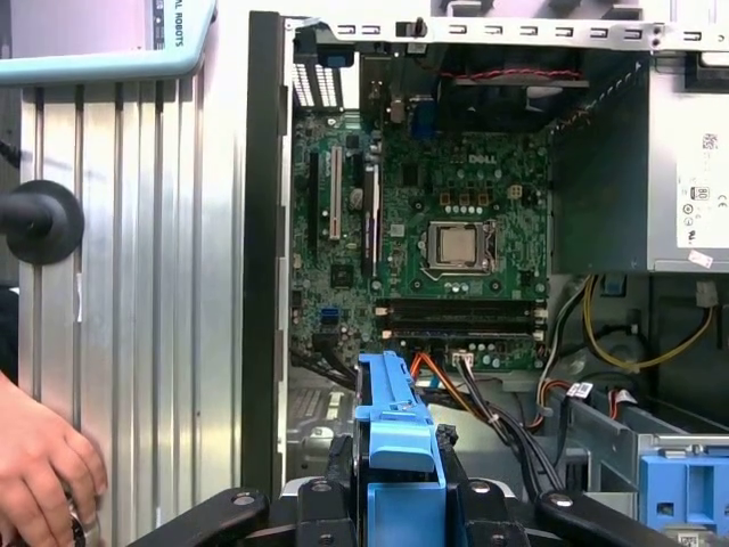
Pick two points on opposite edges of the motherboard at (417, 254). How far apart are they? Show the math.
Real span ≈ 20.7 cm
Opposite edges: (410, 353), (427, 132)
Apparent span = √((427 - 410)² + (353 - 132)²) = 222 px
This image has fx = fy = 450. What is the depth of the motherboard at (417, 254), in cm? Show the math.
Distance from the camera = focal length · real span / apparent span = 450 · 20.7 / 222 = 42.0 cm
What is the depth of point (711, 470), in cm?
27.7
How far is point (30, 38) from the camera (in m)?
0.415
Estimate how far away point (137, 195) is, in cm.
44.3
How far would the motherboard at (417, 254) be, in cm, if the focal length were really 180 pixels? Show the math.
Distance from the camera = focal length · real span / apparent span = 180 · 20.7 / 222 = 16.8 cm
